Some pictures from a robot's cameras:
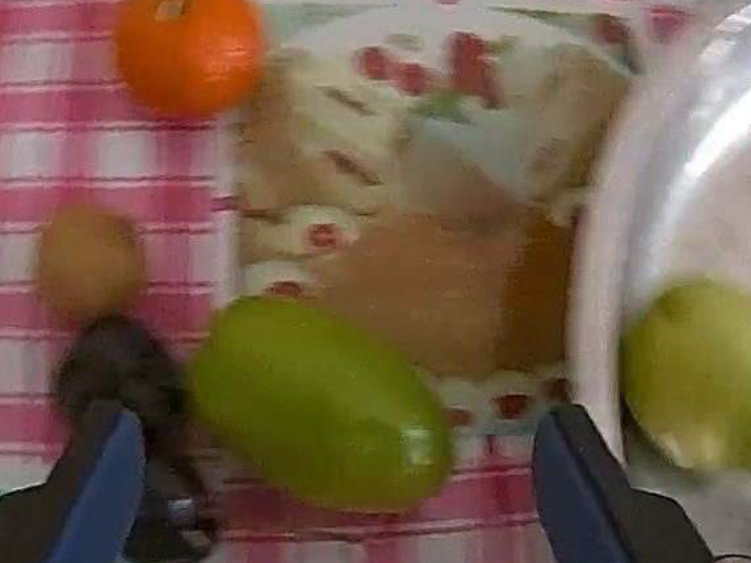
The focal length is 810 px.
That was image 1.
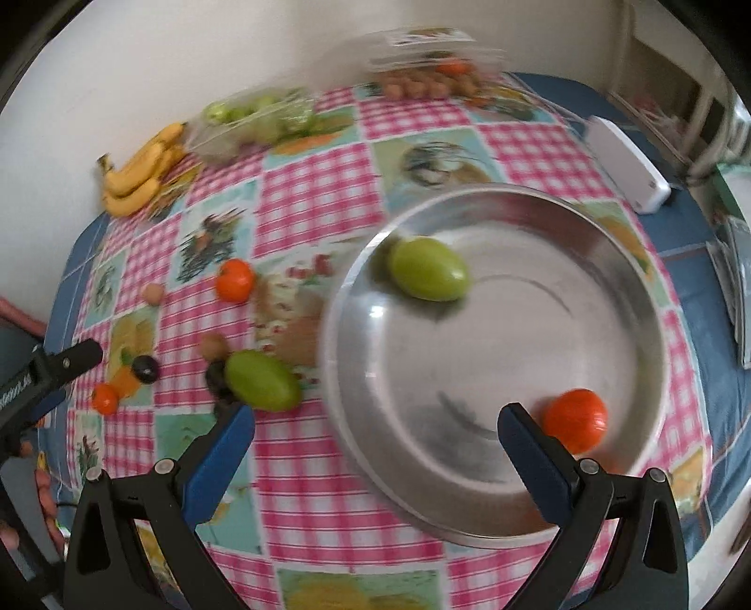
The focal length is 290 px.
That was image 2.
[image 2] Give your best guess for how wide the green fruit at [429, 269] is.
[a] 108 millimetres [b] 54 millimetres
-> [b]
